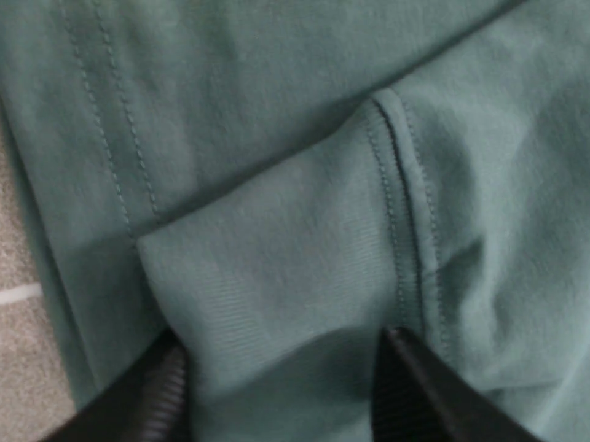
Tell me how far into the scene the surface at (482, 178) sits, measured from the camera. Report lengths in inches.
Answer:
4.7 in from the camera.
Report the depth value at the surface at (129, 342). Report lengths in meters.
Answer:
It's roughly 0.118 m from the lens.
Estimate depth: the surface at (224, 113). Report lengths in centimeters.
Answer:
I'd estimate 11.4 cm.
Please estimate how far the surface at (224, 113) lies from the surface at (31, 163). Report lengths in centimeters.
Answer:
I'd say 4.0 cm.
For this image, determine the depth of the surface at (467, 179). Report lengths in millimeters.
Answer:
Roughly 118 mm.
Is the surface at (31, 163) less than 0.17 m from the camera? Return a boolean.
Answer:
true
